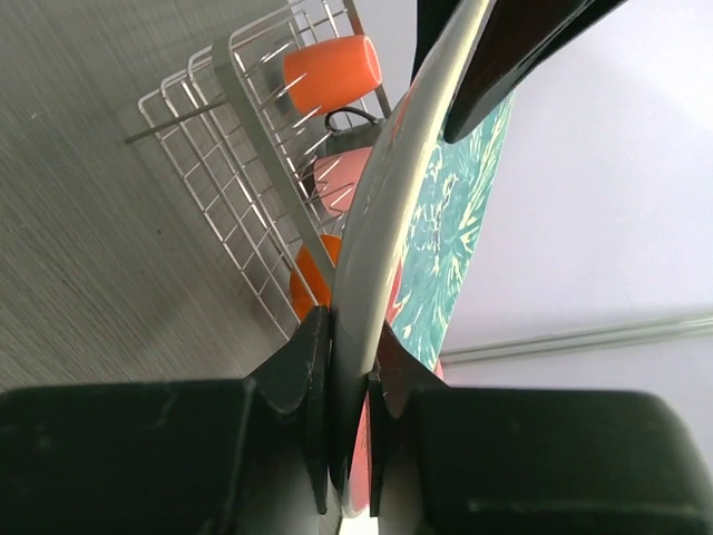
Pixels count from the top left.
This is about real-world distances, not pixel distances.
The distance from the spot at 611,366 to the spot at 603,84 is 50 cm.
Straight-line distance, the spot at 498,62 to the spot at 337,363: 12 cm.
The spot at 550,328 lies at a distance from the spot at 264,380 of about 93 cm.
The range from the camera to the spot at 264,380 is 8 cm.
